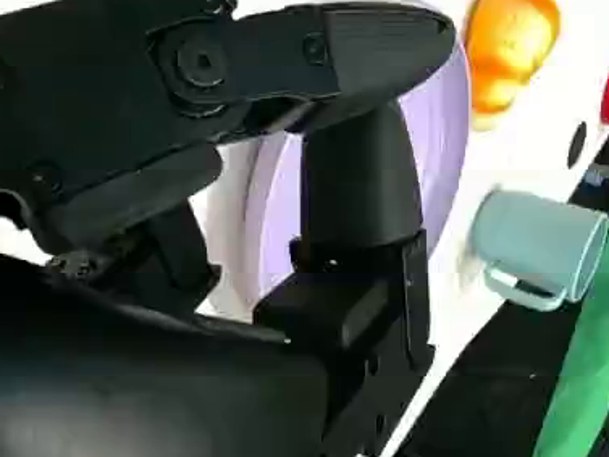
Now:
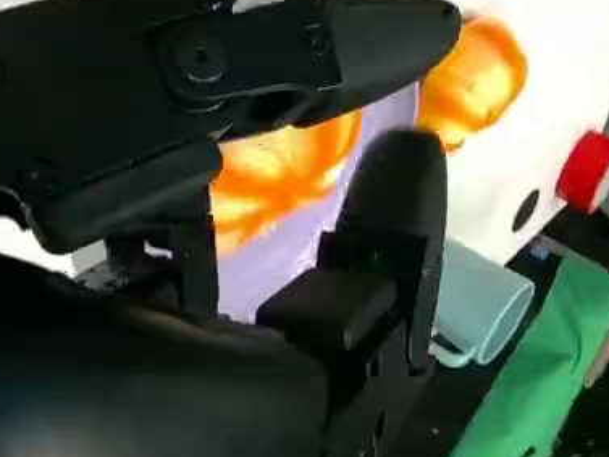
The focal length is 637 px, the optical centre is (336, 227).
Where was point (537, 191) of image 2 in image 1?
[583, 123]
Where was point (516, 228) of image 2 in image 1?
[571, 164]
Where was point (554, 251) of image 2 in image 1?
out of view
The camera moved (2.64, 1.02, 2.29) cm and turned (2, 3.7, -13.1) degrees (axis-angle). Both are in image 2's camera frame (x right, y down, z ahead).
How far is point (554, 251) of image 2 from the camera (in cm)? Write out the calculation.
Same point in image 1: out of view, so can't triangulate
Depth ~ 120.9 cm
